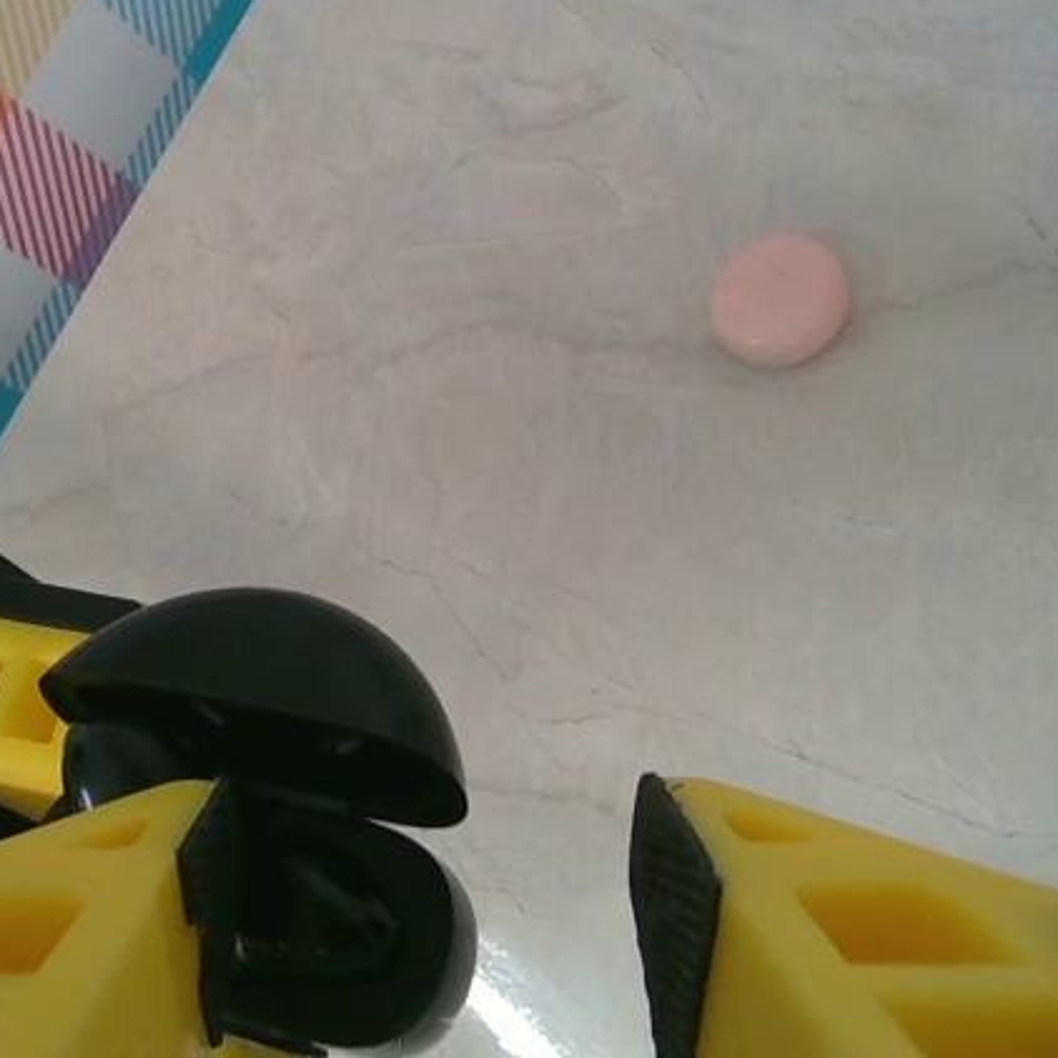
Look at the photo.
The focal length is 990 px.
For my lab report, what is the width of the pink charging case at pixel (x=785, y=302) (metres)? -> 0.049 metres
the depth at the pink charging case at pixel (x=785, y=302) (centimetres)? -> 35.4 centimetres
